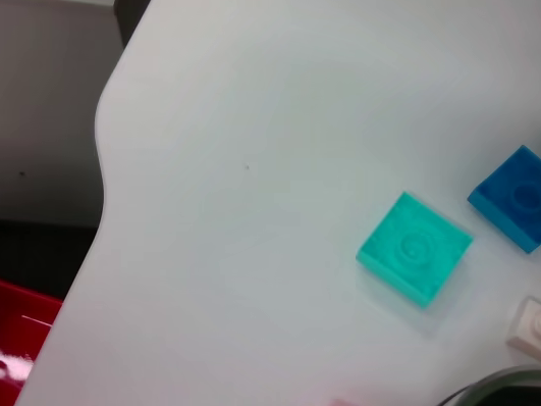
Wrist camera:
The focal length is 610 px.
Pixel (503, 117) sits 27.1 cm from the camera.
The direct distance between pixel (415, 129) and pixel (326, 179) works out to 4.7 cm.
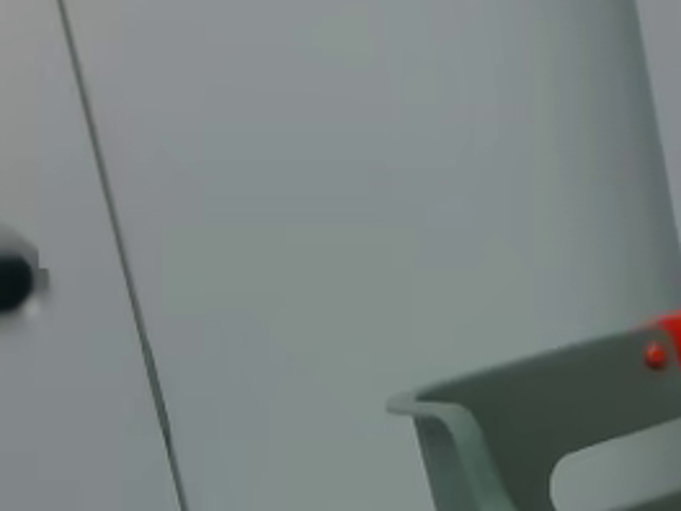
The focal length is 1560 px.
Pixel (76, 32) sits 86.4 cm from the camera.
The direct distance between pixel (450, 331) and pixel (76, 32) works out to 27.4 cm.
